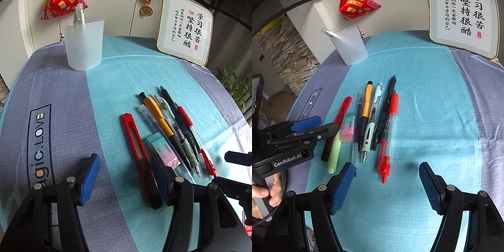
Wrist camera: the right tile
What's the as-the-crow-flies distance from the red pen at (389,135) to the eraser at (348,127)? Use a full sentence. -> The distance separating the red pen at (389,135) and the eraser at (348,127) is roughly 6.1 cm.
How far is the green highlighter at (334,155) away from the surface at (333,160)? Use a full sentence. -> The distance of the green highlighter at (334,155) from the surface at (333,160) is about 0.7 cm.
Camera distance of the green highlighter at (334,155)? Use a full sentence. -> In camera coordinates, the green highlighter at (334,155) has a depth of 15.7 cm.
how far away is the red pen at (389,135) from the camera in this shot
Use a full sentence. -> The red pen at (389,135) is at a depth of 15.2 cm.
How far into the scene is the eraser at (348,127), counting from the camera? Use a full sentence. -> The eraser at (348,127) lies at roughly 17.0 cm from the camera.
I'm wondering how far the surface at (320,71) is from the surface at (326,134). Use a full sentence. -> In the real scene, the surface at (326,134) and the surface at (320,71) are separated by 29.6 cm, point to point.
